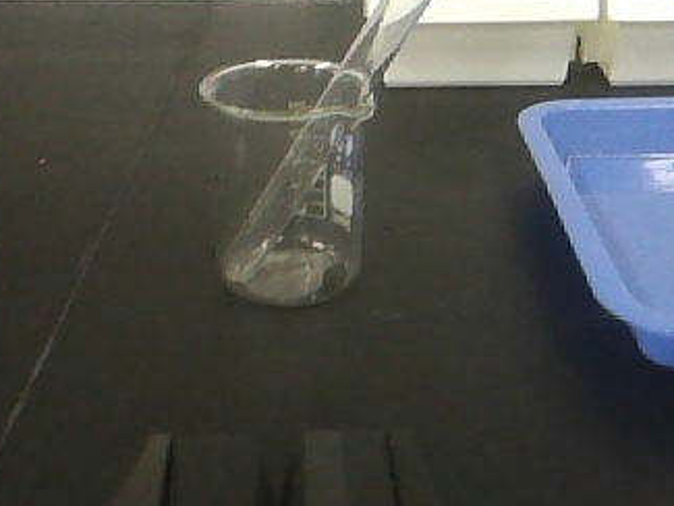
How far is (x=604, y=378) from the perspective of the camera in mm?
428

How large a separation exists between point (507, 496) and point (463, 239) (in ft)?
0.627

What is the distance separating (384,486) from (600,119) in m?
0.539

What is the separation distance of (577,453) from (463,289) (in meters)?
0.122

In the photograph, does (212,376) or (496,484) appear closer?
(496,484)

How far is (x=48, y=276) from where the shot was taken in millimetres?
505

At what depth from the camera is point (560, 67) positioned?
731mm

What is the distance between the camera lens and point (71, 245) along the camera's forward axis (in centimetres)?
53.4

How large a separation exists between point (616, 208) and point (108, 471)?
1.040ft

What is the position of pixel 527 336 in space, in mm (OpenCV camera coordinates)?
(84, 37, 455)

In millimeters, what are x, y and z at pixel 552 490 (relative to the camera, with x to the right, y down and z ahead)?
(76, 84, 370)

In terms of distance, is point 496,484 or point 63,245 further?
point 63,245

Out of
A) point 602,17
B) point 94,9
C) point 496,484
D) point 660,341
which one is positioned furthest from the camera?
point 94,9

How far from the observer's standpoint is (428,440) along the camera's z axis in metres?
0.394

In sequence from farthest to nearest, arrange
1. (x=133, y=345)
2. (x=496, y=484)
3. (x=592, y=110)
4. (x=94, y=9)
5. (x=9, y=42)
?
(x=94, y=9) → (x=9, y=42) → (x=592, y=110) → (x=133, y=345) → (x=496, y=484)

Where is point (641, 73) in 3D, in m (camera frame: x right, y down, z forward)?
(0.212, -0.126, 0.729)

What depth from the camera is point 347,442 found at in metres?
0.110

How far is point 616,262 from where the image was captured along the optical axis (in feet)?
1.671

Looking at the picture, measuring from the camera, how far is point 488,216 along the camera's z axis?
0.558 metres

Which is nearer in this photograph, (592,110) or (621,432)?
(621,432)

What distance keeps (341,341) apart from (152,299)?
0.098m

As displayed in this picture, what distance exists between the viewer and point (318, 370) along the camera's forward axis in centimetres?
43.3

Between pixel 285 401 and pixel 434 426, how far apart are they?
6.1 cm
